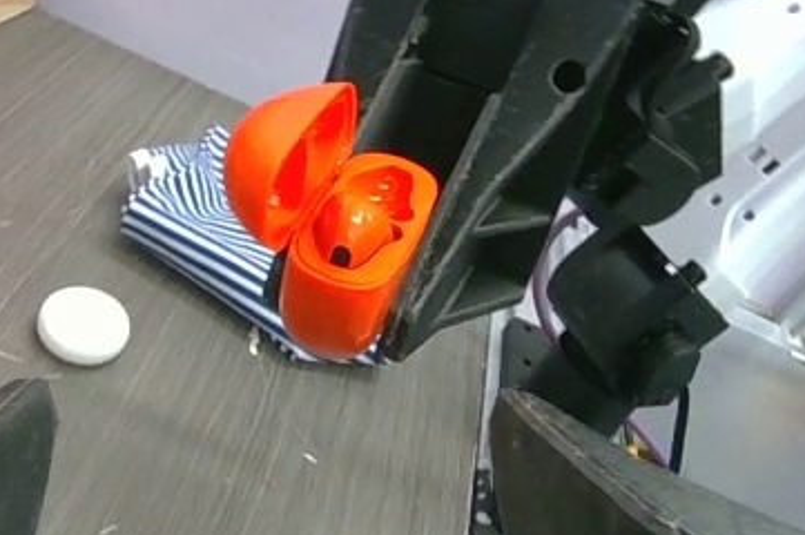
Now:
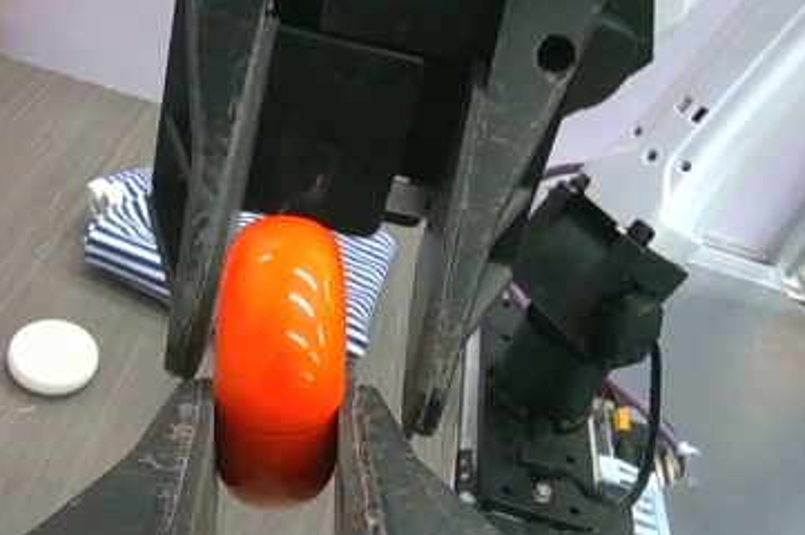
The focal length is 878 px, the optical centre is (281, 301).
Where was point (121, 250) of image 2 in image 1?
[160, 225]
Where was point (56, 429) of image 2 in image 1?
[83, 399]
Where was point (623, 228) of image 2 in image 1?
[674, 267]
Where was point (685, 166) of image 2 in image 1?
[748, 215]
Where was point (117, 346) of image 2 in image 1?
[145, 323]
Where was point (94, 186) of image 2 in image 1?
[136, 156]
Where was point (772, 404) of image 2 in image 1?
[774, 459]
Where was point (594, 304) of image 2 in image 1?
[637, 341]
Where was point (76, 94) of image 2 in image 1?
[115, 60]
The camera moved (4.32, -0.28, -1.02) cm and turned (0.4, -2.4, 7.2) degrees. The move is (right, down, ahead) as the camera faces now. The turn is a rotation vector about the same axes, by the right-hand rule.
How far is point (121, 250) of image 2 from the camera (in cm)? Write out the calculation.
Match in image 1: (160, 225)
Lens distortion: small
Corrected for the turn = (160, 225) rotated by (-0.4, 2.4, -7.2) degrees = (189, 245)
Parallax in x = 189 - 121 = 68 px
Pixels from centre = 189 - 281 = -92 px
Depth = (focal length · move right - pixels from centre · move ahead) / parallax = (878 · 4.32 - (-92) · (-1.02)) / 68 = (3792.96 - 93.84) / 68 = 3699.12 / 68 = 54.4 cm
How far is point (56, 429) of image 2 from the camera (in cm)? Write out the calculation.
Match in image 1: (83, 399)
Lens distortion: small
Corrected for the turn = (83, 399) rotated by (-0.4, 2.4, -7.2) degrees = (135, 426)
Parallax in x = 135 - 56 = 79 px
Pixels from centre = 135 - 281 = -146 px
Depth = (focal length · move right - pixels from centre · move ahead) / parallax = (878 · 4.32 - (-146) · (-1.02)) / 79 = (3792.96 - 148.92) / 79 = 3644.04 / 79 = 46.1 cm
